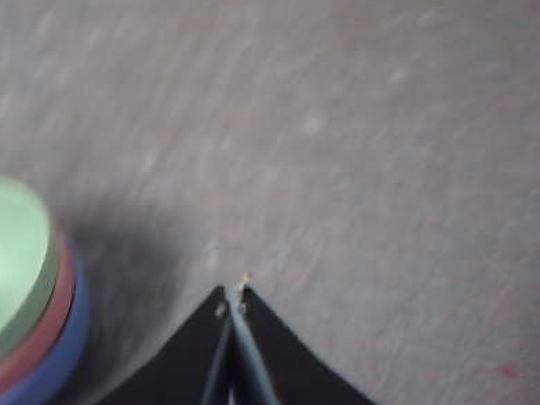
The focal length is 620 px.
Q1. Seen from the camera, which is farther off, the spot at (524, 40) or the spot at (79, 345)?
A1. the spot at (524, 40)

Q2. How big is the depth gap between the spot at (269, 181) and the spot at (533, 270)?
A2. roughly 83 mm

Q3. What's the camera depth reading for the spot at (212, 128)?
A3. roughly 539 mm

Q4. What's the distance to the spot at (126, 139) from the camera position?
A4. roughly 548 mm

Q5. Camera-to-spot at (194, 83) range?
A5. roughly 581 mm

